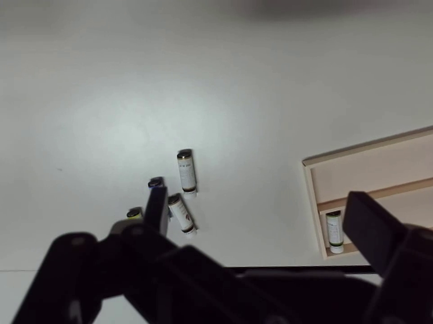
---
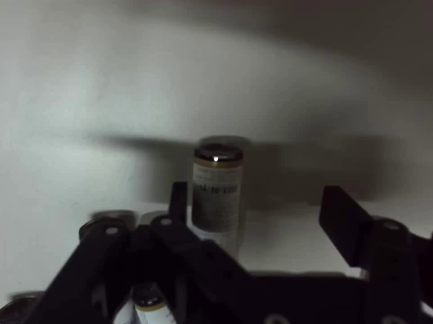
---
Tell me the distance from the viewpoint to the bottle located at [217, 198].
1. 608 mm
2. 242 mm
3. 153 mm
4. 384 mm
3

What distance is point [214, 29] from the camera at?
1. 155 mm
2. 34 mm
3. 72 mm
1

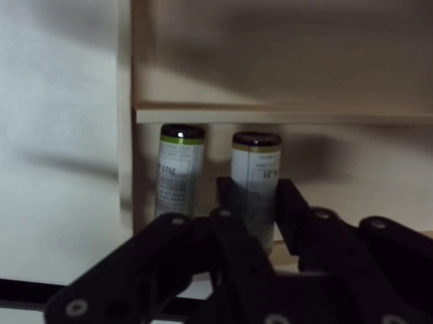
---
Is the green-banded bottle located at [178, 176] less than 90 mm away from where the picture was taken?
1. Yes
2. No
2

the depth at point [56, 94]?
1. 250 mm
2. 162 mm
2

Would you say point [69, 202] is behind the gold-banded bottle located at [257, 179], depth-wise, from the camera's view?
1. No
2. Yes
2

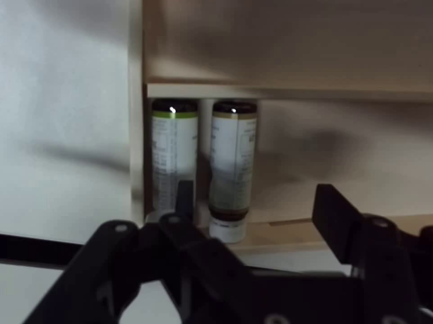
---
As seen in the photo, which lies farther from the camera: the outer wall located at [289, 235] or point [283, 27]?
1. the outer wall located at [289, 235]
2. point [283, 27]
1

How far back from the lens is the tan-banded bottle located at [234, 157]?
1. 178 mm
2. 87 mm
1

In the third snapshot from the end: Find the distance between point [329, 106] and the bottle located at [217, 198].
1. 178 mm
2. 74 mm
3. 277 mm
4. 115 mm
2

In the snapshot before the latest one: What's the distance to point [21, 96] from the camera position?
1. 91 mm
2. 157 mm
2

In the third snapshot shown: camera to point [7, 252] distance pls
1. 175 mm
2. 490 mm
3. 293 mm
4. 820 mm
1

